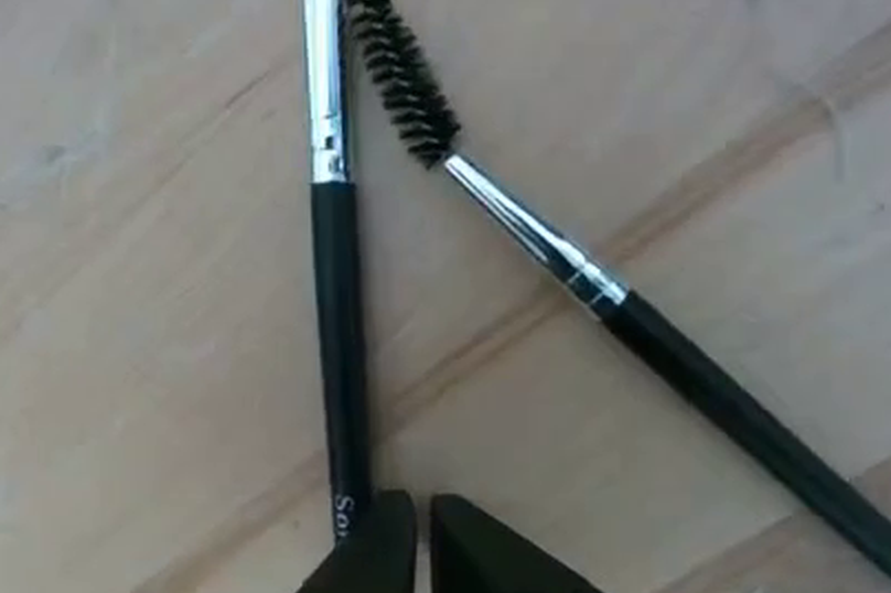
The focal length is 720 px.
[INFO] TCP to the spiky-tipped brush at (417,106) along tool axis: 0.7 centimeters
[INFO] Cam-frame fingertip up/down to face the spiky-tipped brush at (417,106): up
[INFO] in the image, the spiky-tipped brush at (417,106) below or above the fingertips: above
